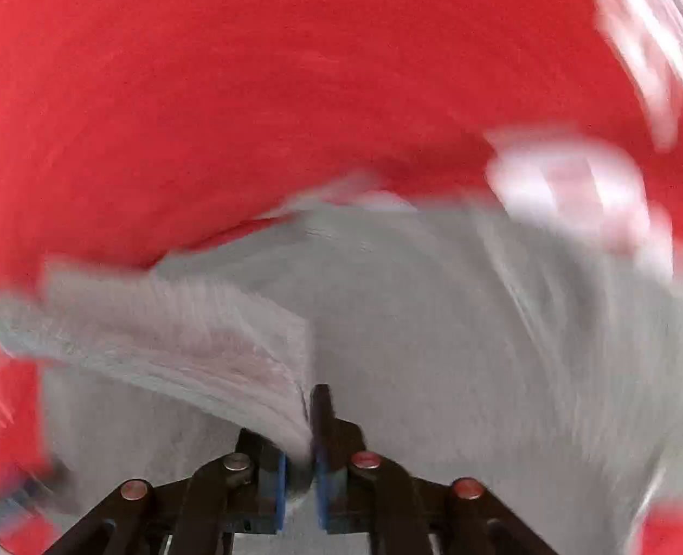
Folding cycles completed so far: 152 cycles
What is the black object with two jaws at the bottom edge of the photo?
A robotic gripper
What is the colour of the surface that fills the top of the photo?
The surface at the top of the photo is red.
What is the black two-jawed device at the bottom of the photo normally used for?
It is normally used for grasping and holding objects.
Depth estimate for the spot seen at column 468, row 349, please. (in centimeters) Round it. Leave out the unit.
14
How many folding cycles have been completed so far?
152 cycles
